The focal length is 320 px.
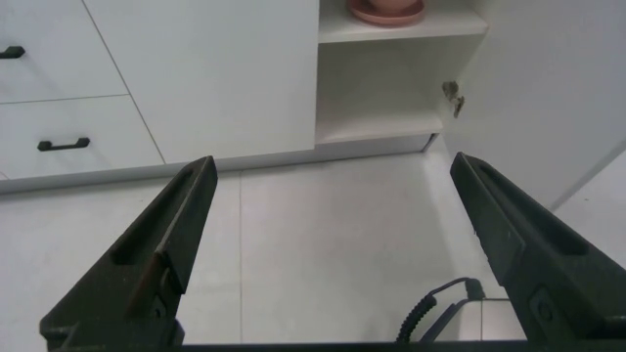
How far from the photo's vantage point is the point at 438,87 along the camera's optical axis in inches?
35.70

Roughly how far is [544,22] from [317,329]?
0.729 metres

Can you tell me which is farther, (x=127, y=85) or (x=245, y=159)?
(x=245, y=159)

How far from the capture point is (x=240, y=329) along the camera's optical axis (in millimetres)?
670

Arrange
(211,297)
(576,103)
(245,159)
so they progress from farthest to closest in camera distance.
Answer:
(245,159)
(211,297)
(576,103)

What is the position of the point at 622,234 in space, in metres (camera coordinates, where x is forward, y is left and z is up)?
(0.843, -0.827, -0.143)

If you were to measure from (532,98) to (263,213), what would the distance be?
0.656 meters

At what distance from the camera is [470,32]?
696mm

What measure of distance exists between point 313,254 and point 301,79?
41.1 centimetres

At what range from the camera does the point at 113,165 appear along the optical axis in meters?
0.791

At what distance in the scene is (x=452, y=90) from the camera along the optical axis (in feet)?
2.762

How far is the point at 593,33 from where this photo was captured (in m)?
0.493

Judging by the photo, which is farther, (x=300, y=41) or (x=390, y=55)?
(x=390, y=55)

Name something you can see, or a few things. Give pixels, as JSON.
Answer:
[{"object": "plate", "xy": [385, 12]}]

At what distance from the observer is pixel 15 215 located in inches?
33.03

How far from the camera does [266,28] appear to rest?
0.588m

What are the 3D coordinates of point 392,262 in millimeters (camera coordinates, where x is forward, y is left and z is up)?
(776, -196, -199)

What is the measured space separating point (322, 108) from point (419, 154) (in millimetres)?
337
